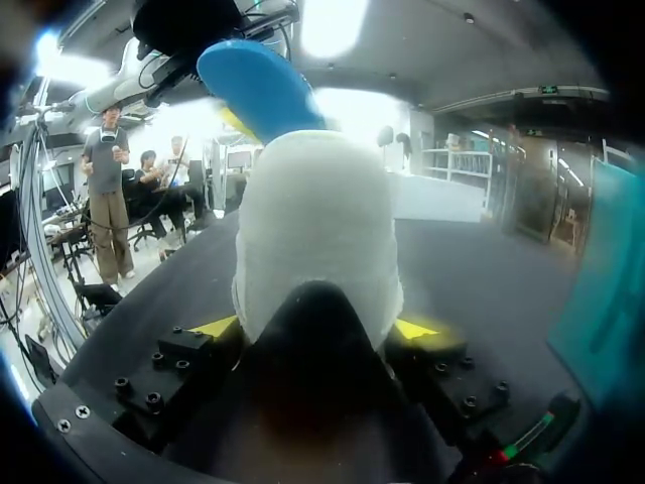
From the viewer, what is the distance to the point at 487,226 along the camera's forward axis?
0.435m

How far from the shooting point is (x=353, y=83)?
12.333 ft

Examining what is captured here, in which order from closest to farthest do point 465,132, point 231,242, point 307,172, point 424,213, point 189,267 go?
point 307,172 → point 189,267 → point 231,242 → point 424,213 → point 465,132

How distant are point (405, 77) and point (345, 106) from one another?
165.3 cm

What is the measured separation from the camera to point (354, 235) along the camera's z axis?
0.237 feet

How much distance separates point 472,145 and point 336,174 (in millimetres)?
4206

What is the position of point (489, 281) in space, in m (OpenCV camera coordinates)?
(0.208, 0.044, 0.188)

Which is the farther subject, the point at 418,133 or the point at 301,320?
the point at 418,133

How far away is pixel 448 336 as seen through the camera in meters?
0.074

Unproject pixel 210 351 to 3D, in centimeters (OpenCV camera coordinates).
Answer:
(-4.1, 4.1, 6.8)

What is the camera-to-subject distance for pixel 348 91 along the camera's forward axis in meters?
3.831

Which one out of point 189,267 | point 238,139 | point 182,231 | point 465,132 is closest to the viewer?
point 189,267

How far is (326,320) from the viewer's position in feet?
0.226

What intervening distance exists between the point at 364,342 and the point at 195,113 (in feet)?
17.449

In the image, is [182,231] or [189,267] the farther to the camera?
[182,231]

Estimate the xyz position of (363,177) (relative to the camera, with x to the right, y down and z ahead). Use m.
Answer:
(0.017, -0.023, 0.070)

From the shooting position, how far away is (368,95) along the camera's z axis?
389.7 centimetres

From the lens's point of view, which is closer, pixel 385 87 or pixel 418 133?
pixel 385 87

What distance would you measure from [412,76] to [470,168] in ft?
8.083

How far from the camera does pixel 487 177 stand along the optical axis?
2.408 metres

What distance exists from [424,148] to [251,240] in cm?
562.4

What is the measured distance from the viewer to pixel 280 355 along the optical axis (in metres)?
0.068

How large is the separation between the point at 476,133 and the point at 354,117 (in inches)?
121.58
